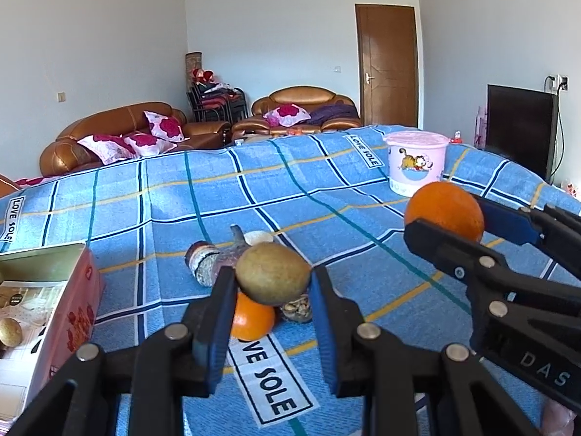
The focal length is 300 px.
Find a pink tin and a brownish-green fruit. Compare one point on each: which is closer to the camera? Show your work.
Pink tin: pixel (417, 153), depth ≈ 37.7 cm
Brownish-green fruit: pixel (274, 274), depth ≈ 10.8 cm
Compare the depths: 10.8 < 37.7
Closer to the camera: brownish-green fruit
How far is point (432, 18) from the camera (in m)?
3.018
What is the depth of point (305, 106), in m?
3.669
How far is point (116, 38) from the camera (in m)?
2.676
